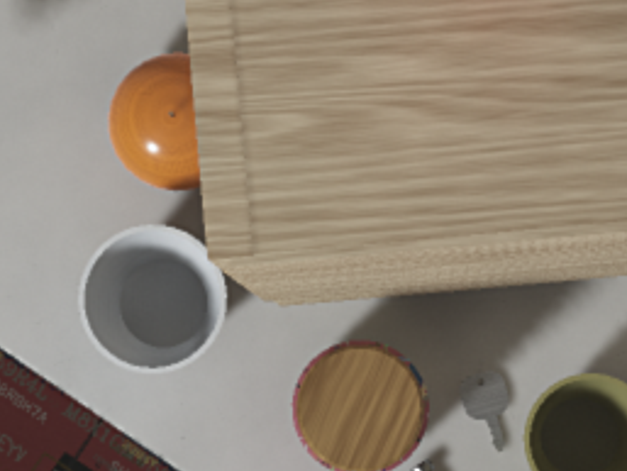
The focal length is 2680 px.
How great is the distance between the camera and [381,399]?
140.7cm

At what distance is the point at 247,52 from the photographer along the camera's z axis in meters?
1.026

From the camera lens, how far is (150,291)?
152.5 cm

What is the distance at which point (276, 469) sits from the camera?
1.521 meters

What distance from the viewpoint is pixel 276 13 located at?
1027 mm
